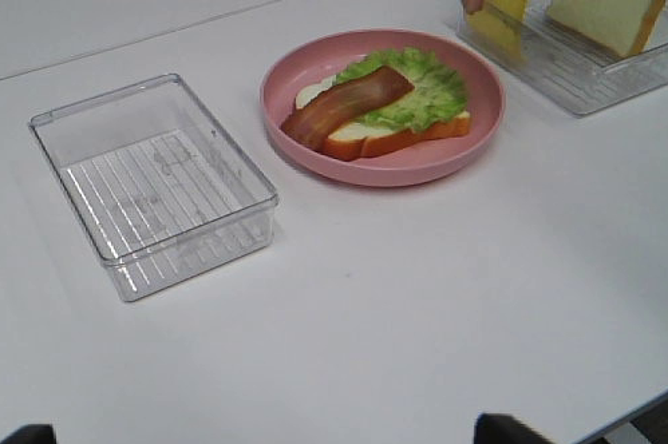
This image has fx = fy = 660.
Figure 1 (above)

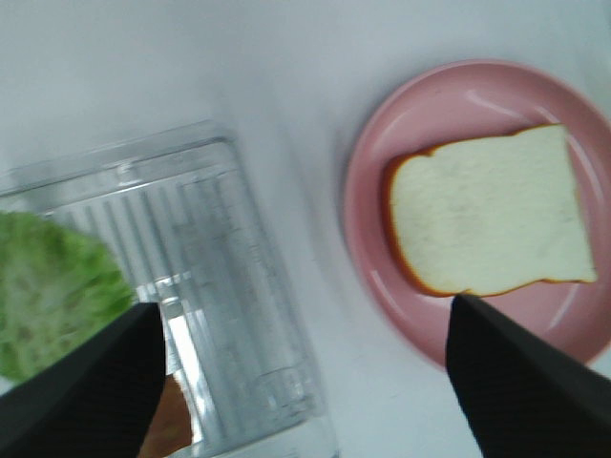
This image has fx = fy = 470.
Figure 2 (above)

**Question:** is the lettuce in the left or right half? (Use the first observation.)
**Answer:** Right

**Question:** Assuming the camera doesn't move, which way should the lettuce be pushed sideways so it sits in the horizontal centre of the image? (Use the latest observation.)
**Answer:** Right

